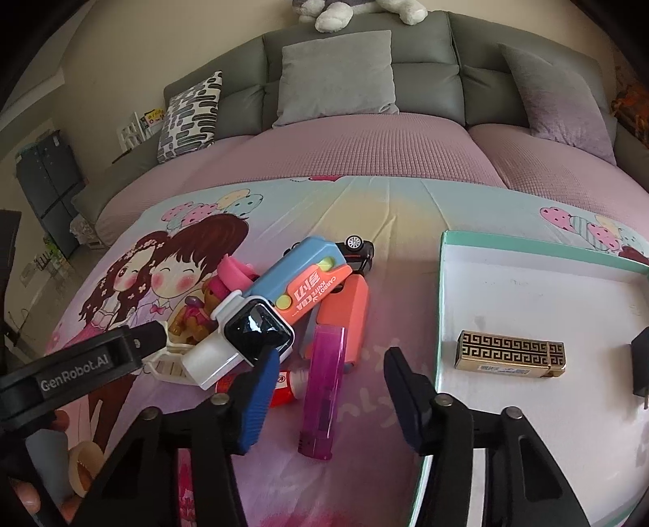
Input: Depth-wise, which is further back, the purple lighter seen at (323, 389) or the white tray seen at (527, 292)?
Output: That's the white tray.
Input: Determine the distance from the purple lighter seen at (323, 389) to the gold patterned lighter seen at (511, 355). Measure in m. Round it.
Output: Estimated: 0.12m.
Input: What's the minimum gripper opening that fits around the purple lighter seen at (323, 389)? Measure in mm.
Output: 18mm, roughly.
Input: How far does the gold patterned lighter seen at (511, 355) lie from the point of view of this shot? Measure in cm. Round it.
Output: The camera is 12cm from the gold patterned lighter seen at (511, 355).
